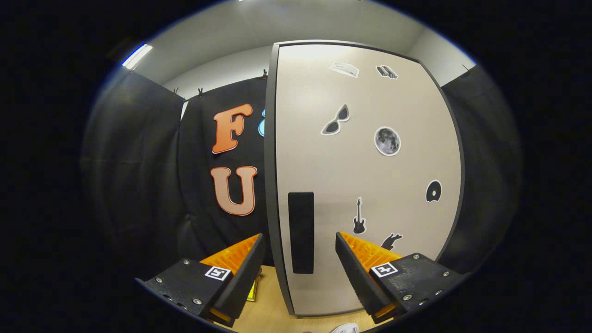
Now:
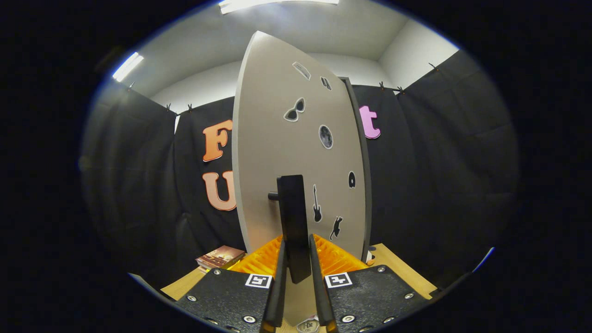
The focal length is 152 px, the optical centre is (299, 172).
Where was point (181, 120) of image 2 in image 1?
[189, 105]
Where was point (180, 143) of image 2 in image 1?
[186, 132]
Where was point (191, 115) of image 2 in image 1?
[201, 101]
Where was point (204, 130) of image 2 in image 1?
[216, 116]
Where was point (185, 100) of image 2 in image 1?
[196, 85]
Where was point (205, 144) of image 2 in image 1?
[215, 132]
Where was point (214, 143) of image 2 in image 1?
[227, 131]
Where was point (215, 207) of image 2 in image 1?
[225, 210]
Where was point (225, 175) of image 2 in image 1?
[239, 171]
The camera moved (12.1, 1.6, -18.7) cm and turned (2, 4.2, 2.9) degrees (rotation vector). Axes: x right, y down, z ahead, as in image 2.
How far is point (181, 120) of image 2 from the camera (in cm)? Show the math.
Same point in image 1: (189, 105)
Lens distortion: too large to triangulate
Depth: about 94.3 cm
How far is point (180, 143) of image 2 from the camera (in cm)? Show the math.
Same point in image 1: (186, 132)
Lens distortion: too large to triangulate
Depth: about 91.4 cm
